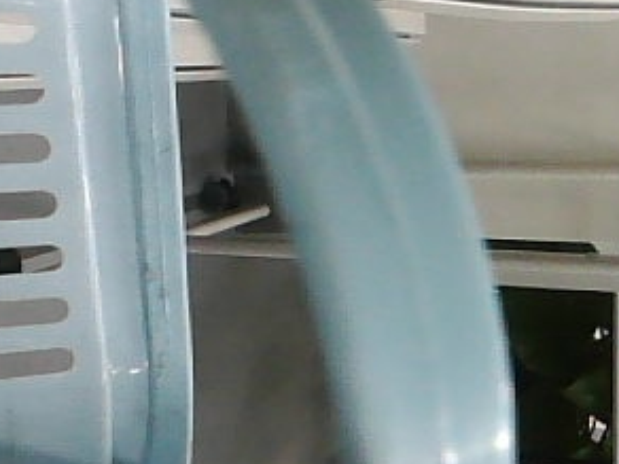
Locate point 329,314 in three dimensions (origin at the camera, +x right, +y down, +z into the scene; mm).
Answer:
(1, 6, 76)

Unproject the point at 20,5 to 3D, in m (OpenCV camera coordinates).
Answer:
(-0.069, -0.055, 0.263)

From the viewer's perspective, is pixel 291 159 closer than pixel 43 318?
Yes

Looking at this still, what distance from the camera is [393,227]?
7.6 cm

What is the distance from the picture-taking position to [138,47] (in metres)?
0.279

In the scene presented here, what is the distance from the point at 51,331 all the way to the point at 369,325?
0.752 ft

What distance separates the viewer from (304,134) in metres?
0.078

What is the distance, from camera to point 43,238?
0.921 ft

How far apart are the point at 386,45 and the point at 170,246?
215 millimetres

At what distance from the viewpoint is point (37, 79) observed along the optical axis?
26.8 cm

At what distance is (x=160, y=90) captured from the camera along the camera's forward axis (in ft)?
0.924

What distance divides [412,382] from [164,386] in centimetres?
23.2

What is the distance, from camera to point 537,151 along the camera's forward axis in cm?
153.7

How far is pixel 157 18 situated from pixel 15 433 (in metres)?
0.119

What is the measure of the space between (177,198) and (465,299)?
223 mm

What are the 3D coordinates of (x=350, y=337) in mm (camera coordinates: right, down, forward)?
(3, 8, 75)

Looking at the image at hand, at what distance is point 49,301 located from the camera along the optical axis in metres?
0.288

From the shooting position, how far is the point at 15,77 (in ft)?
0.876
